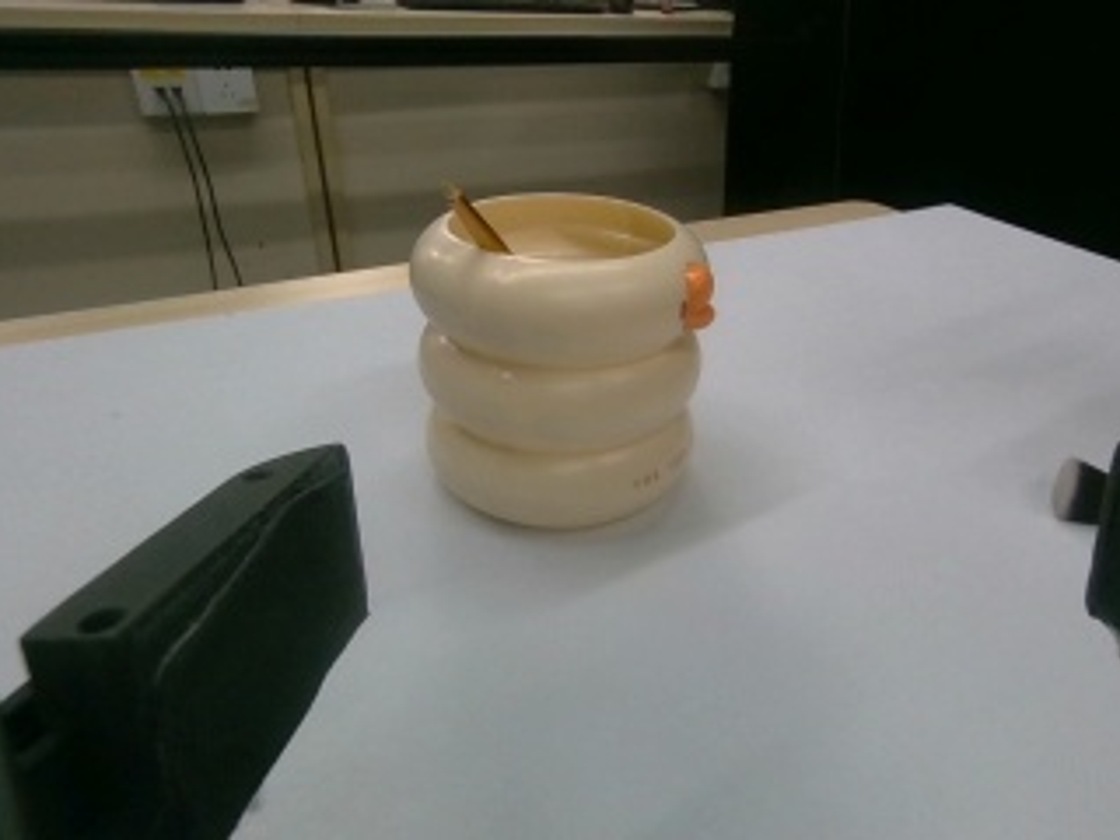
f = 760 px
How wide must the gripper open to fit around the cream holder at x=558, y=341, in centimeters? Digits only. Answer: 9.5
